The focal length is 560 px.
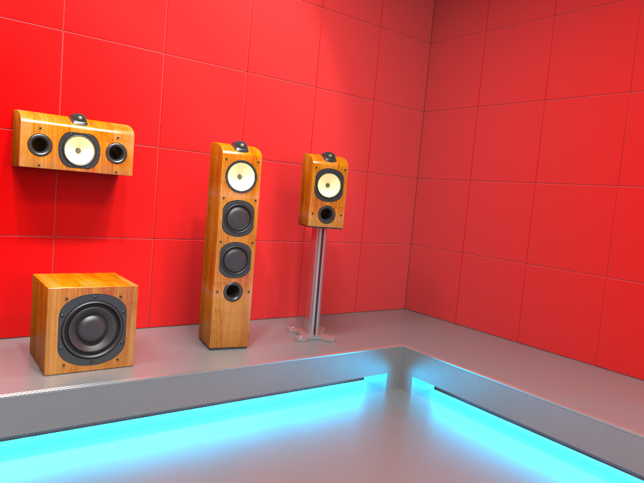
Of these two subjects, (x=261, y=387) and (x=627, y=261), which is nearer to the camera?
(x=261, y=387)

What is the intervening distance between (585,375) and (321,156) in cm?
181

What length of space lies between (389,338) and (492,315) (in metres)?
0.79

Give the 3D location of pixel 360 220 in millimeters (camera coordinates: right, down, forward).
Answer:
(273, -149, 3933)

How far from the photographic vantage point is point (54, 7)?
265 cm

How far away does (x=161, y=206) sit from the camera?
3072 mm

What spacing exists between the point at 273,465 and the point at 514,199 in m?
2.26

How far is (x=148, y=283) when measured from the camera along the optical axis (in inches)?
121

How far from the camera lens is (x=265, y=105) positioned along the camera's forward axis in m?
3.38

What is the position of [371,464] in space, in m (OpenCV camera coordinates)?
(0.20, 0.90, 2.26)

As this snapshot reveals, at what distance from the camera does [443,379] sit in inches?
116

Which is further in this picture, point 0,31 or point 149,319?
point 149,319

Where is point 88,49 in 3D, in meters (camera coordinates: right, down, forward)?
(-1.16, -0.95, 2.76)

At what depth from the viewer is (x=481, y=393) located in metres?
2.75

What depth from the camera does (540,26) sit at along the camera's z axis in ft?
11.2

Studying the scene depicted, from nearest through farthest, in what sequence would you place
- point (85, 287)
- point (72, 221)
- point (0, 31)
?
1. point (85, 287)
2. point (0, 31)
3. point (72, 221)

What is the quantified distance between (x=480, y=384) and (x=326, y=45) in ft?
7.44

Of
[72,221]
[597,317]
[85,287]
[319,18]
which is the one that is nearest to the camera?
[85,287]

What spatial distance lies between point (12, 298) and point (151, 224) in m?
0.76

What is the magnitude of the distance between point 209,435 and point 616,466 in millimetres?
1763

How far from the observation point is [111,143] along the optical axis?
8.72 ft

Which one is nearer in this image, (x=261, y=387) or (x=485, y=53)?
(x=261, y=387)

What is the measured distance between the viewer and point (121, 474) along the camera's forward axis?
2.02 metres
